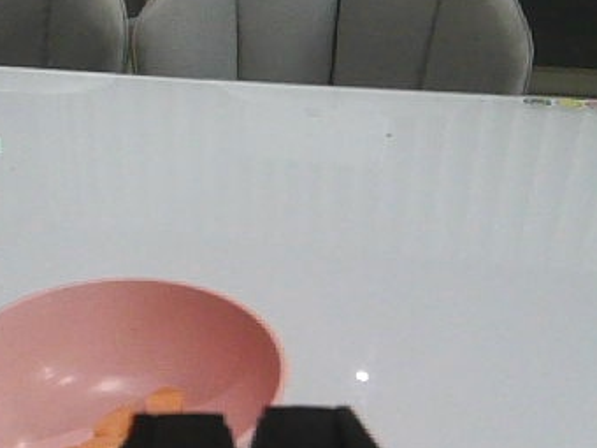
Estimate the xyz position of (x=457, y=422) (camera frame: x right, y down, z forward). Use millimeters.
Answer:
(74, 93, 413)

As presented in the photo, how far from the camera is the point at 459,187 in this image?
661 millimetres

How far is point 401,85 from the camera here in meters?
1.117

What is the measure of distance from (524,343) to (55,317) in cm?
24.9

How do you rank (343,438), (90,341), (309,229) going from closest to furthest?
1. (343,438)
2. (90,341)
3. (309,229)

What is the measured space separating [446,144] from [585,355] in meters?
0.302

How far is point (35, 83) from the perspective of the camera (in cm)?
84.3

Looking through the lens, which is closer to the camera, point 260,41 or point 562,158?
point 562,158

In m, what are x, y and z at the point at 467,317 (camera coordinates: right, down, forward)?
(0.095, 0.053, 0.497)

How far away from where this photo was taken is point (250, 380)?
374mm

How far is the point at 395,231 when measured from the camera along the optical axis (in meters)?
0.590

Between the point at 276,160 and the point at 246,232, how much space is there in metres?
0.130

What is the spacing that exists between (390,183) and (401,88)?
1.579ft

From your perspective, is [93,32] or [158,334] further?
[93,32]

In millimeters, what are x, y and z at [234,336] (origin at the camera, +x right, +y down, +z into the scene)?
(-29, 51, 386)

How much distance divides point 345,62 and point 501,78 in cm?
21.8

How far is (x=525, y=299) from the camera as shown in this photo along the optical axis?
51.9 cm

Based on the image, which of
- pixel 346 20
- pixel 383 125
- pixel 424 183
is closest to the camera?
pixel 424 183

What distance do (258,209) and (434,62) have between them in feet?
1.793

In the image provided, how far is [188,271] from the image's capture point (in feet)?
1.724

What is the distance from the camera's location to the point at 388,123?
777 mm

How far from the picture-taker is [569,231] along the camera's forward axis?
604mm

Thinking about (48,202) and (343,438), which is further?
(48,202)
